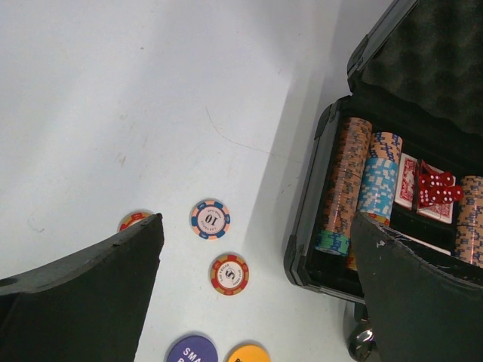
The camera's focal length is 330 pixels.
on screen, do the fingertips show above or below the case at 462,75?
Below.
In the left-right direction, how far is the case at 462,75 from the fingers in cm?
21.9 centimeters to the right.
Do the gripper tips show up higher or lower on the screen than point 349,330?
Higher.
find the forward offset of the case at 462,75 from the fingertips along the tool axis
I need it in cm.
22.6 centimeters.
